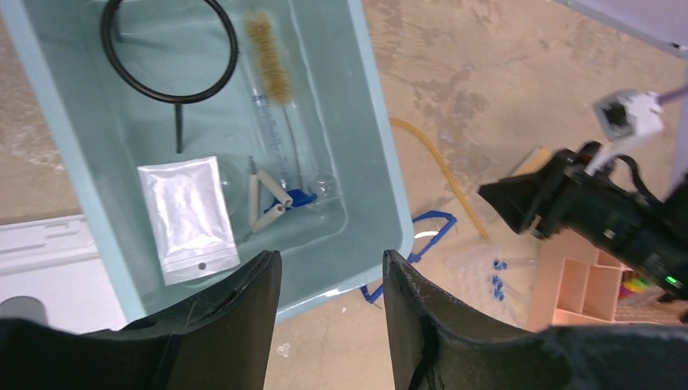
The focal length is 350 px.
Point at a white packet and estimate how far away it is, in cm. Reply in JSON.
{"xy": [182, 190], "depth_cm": 28.2}
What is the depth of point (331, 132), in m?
0.358
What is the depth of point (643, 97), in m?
0.293
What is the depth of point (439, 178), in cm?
47.6
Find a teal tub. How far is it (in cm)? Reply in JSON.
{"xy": [110, 125], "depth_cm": 27.6}
